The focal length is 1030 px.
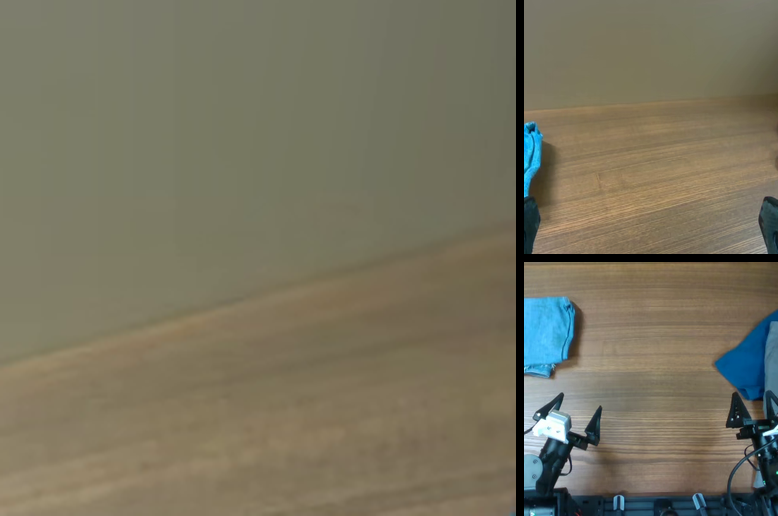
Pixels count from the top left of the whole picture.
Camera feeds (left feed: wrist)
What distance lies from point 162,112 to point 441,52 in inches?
5.75

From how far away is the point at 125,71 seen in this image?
0.57m

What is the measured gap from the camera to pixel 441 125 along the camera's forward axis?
23.27 inches

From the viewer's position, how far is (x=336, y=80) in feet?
1.89

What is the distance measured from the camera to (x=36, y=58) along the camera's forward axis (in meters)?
0.56

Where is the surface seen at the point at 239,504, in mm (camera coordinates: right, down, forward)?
(-8, 105, 438)

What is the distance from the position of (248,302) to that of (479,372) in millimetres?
171

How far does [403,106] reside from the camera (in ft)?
1.92

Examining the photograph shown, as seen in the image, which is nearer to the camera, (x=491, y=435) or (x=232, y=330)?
(x=491, y=435)

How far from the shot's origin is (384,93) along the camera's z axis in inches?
22.92

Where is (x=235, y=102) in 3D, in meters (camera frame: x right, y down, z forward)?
(-0.015, -0.083, 0.578)

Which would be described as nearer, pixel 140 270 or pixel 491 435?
pixel 491 435

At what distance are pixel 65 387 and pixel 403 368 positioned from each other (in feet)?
0.64

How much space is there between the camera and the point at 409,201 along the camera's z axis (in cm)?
60.8

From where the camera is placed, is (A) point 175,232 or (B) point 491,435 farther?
(A) point 175,232

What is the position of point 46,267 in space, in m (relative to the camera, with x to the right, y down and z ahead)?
(-0.127, 0.005, 0.611)

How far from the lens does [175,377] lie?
1.834 ft

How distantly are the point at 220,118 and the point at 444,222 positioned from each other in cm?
14.0

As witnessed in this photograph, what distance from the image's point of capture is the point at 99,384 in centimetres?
57.6

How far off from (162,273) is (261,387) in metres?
0.12
